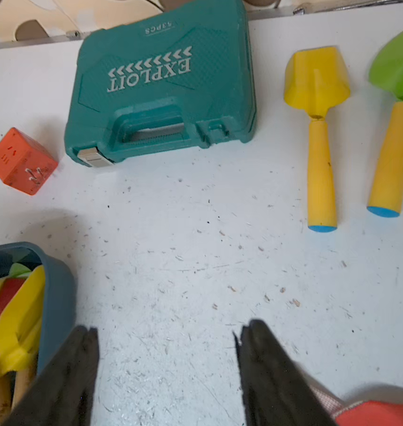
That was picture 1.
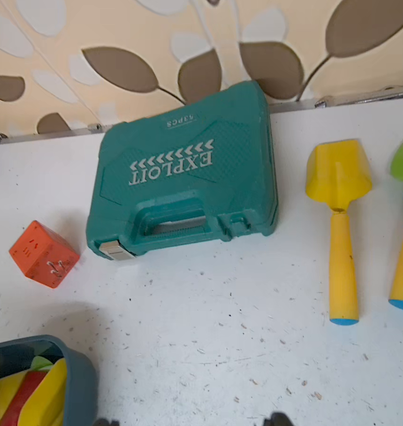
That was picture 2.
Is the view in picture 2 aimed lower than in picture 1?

no

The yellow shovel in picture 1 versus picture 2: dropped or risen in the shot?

risen

